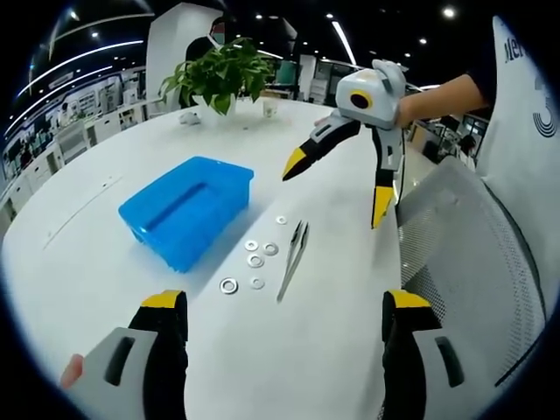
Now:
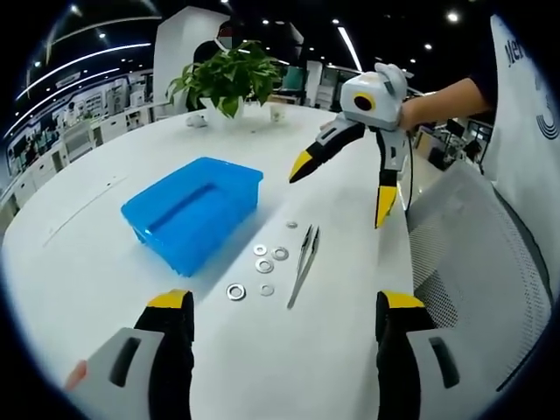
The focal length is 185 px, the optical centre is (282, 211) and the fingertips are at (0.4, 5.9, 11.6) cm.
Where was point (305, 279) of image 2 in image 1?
[294, 273]
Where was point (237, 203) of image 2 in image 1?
[229, 201]
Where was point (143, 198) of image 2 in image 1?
[140, 198]
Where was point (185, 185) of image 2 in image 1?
[179, 184]
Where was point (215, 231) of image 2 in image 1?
[208, 229]
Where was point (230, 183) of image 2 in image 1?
[222, 182]
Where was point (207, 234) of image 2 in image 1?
[201, 232]
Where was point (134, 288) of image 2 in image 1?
[132, 285]
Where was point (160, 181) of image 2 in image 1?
[155, 181]
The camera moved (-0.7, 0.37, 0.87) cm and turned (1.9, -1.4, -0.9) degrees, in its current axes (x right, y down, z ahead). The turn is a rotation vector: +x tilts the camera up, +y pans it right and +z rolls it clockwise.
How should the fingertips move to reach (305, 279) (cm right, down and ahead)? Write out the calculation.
Match in image 1: (294, 273)
Lens distortion: small
Corrected for the turn = (294, 273) rotated by (-1.9, 1.4, 0.9) degrees = (298, 280)
Parallax in x = 298 - 305 = -7 px, too small to triangulate
Estimated depth ≈ 18.7 cm
Right of the camera ≈ 2.4 cm
Down from the camera ≈ 7.4 cm
Offset = (right, down, depth) - fingertips = (2.4, 7.4, 18.7) - (0.4, 5.9, 11.6) = (2.0, 1.5, 7.1) cm
Would closing now pinch that exact spot? no
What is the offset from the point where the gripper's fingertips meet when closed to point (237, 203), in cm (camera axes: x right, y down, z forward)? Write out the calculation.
Match in image 1: (229, 201)
Lens distortion: small
Corrected for the turn = (229, 201) rotated by (-1.9, 1.4, 0.9) degrees = (234, 206)
Parallax in x = 234 - 237 = -3 px, too small to triangulate
Estimated depth ≈ 21.8 cm
Right of the camera ≈ -5.5 cm
Down from the camera ≈ -0.9 cm
Offset = (right, down, depth) - fingertips = (-5.5, -0.9, 21.8) - (0.4, 5.9, 11.6) = (-5.9, -6.8, 10.2) cm
Would closing now pinch that exact spot? no
